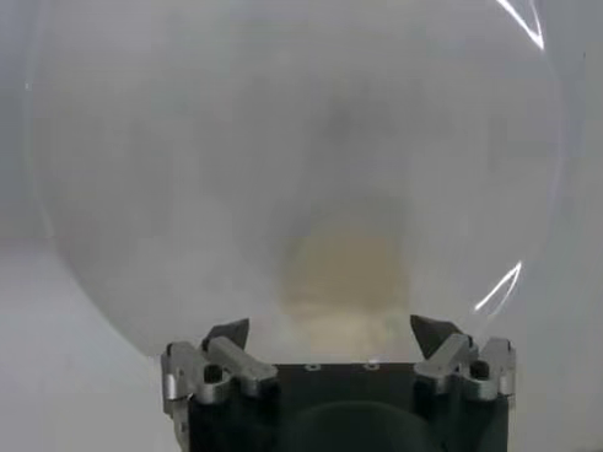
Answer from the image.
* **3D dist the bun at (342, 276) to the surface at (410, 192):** 7 cm
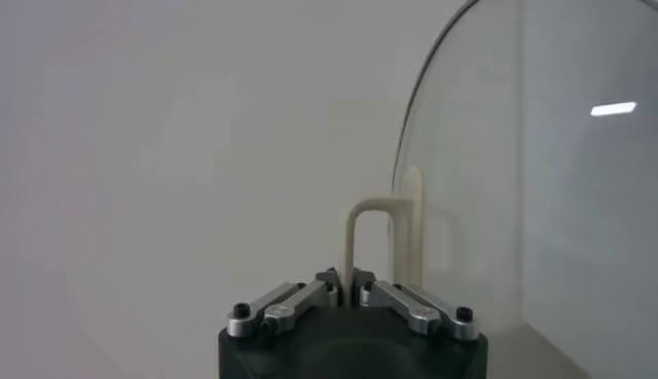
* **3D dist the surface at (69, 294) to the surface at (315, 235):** 48 cm
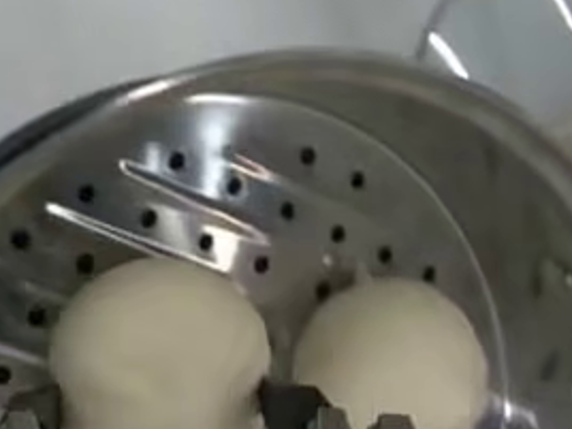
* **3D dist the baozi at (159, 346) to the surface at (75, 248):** 5 cm
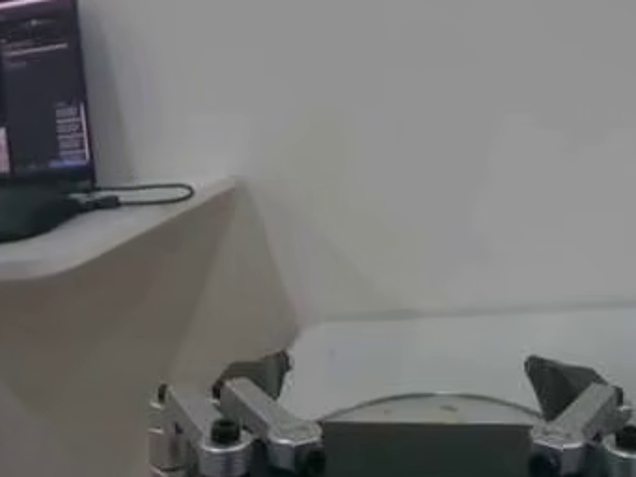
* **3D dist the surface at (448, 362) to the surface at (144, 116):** 50 cm
